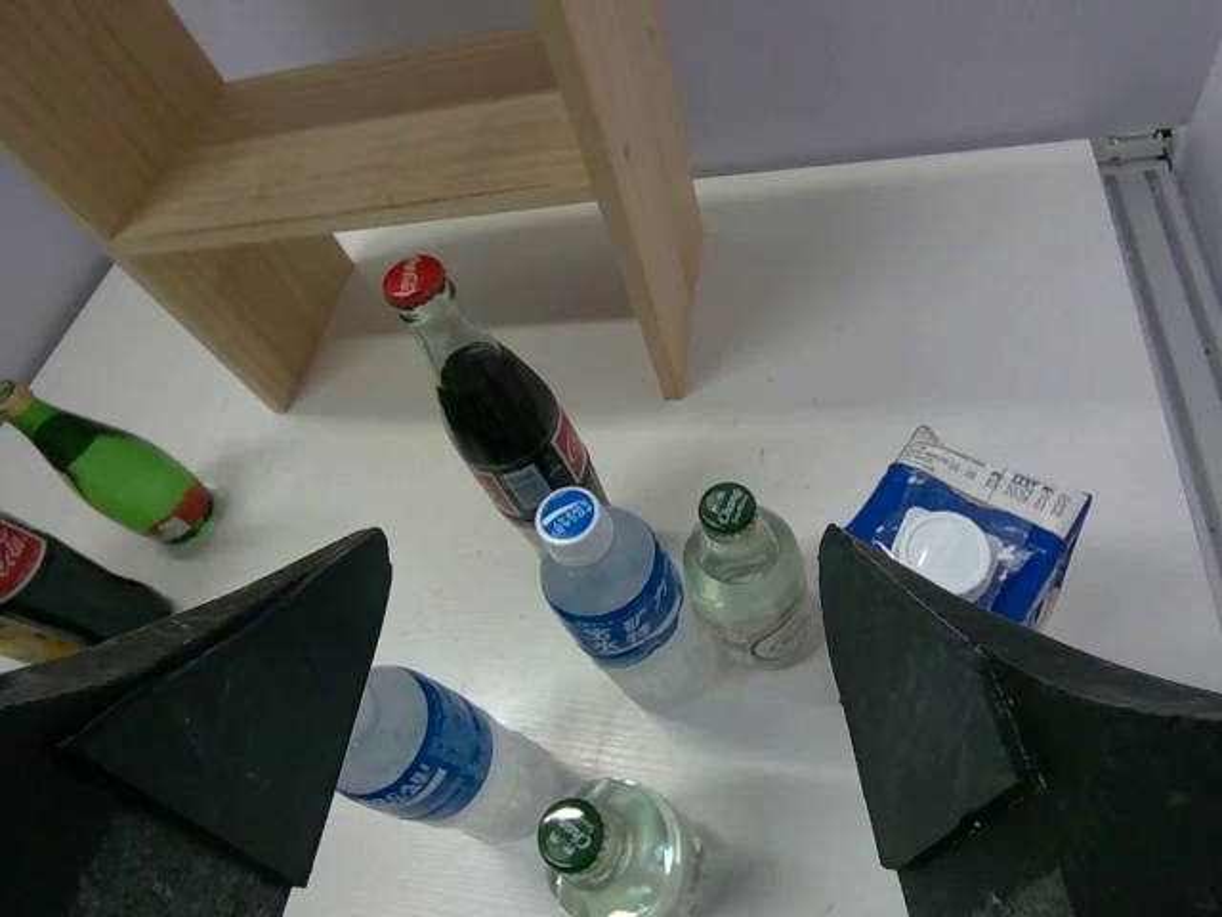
Q: Quick check: width of the red cap at (413, 281)?
A: Approximately 1.0 inches
Q: Now determine: the red cap at (413, 281) or the Coca-Cola bottle at (520, 444), which is farther from the camera?
A: The Coca-Cola bottle
Q: i need the depth for the red label at (569, 447)
A: Approximately 16.4 inches
